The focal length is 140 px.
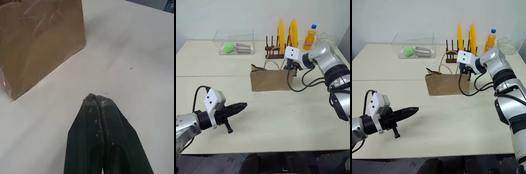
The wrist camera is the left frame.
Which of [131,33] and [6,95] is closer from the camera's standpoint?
[6,95]

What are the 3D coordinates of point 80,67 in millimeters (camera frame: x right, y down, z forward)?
(-13, -40, 293)

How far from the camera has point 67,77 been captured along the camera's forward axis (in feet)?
0.894

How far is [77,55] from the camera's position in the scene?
12.53 inches

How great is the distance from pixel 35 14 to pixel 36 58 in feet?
0.221

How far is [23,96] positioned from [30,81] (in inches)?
1.15

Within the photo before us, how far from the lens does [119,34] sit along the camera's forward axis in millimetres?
379

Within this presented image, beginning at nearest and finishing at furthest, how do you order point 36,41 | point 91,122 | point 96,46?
point 91,122 → point 36,41 → point 96,46

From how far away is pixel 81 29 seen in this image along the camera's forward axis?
0.306m

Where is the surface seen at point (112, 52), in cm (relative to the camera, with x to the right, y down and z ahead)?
(5.9, -8.0, 33.0)

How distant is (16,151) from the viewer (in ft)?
0.585

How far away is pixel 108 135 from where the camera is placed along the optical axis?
0.060 m

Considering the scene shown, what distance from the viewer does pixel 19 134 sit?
0.635ft

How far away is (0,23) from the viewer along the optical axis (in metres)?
0.166

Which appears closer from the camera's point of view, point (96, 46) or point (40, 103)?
point (40, 103)

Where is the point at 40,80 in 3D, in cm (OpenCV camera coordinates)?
(-8.6, -1.2, 26.4)

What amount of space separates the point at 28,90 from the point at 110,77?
5.93 inches

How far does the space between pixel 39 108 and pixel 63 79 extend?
0.242 feet

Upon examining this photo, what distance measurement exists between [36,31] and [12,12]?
44 mm

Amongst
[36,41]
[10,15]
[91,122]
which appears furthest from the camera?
[36,41]

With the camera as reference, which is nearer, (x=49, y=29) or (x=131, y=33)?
(x=49, y=29)

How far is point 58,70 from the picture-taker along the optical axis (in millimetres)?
284

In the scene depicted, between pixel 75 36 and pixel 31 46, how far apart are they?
0.112 metres
